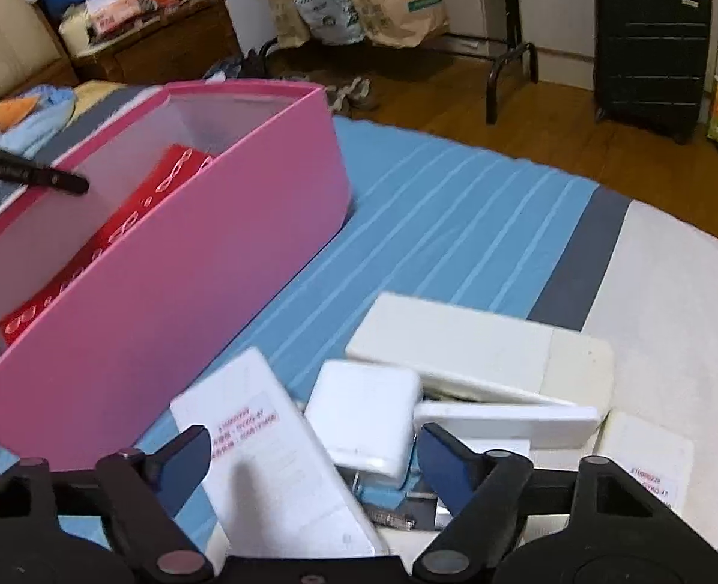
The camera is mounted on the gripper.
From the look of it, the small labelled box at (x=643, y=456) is 168 millimeters from the camera.
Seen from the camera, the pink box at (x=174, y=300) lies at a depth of 238 millimeters.
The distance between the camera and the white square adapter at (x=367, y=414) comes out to 202 millimeters.
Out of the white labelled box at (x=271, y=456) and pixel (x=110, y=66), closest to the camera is the white labelled box at (x=271, y=456).
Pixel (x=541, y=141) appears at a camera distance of 1165 millimeters.
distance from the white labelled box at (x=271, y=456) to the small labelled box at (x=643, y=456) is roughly 173 millimeters
